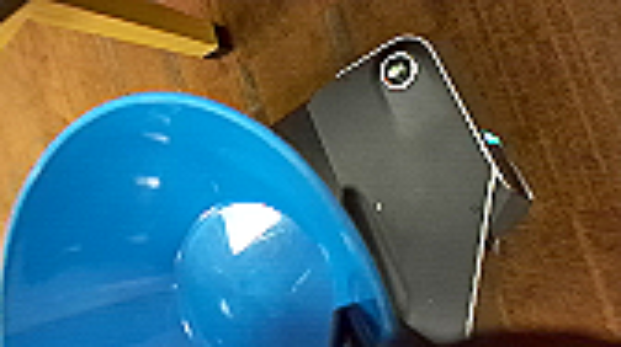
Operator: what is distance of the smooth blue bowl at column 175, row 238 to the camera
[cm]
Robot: approx. 18.9 centimeters
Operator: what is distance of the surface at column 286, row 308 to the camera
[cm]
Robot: approx. 16.5 centimeters
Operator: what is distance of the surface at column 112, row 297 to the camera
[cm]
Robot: approx. 17.0 centimeters
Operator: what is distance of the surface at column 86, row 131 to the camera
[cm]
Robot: approx. 13.1 centimeters
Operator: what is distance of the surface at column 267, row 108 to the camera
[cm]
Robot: approx. 98.2 centimeters
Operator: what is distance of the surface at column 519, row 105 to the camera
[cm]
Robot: approx. 66.9 centimeters
